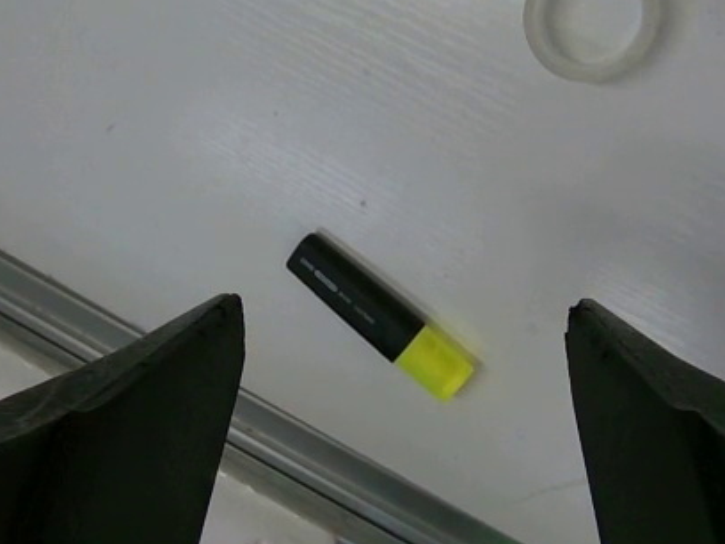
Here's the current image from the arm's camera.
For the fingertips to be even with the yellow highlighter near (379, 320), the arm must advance 10.0 cm.
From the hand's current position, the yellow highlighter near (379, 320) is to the left.
